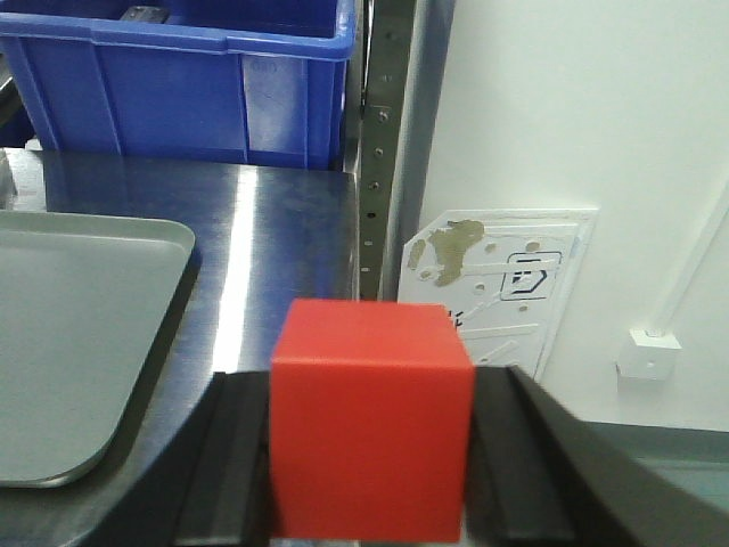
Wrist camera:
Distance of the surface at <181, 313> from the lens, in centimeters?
39.9 cm

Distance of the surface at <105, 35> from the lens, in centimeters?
49.7 cm

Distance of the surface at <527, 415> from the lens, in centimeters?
9.7 cm

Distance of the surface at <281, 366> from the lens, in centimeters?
8.7 cm

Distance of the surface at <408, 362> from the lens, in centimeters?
8.9 cm

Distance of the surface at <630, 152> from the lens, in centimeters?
82.5 cm

